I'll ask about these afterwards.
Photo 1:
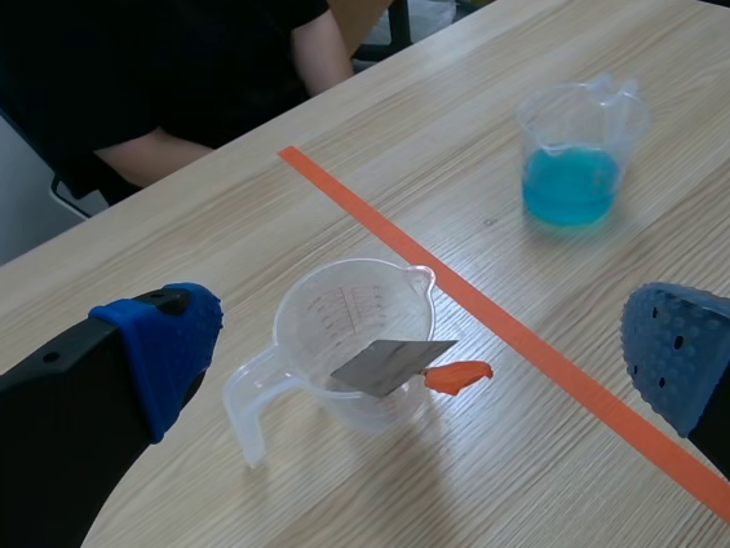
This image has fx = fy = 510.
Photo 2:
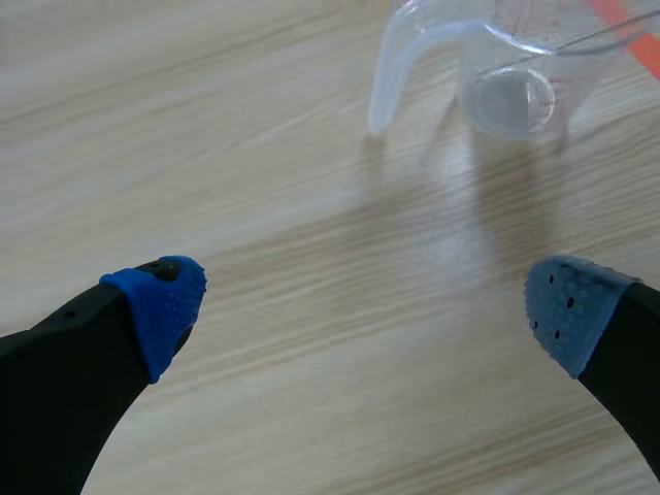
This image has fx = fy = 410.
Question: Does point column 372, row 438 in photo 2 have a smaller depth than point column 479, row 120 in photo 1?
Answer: Yes

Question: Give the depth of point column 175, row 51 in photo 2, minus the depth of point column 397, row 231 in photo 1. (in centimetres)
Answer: -11.3 cm

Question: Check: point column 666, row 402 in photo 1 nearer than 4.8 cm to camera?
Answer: No

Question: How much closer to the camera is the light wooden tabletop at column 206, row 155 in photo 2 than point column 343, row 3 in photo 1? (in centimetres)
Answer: 110.0 cm

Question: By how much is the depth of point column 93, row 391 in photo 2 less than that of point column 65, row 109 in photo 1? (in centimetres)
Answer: 50.8 cm

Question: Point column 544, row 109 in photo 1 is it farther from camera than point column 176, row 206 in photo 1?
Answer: No

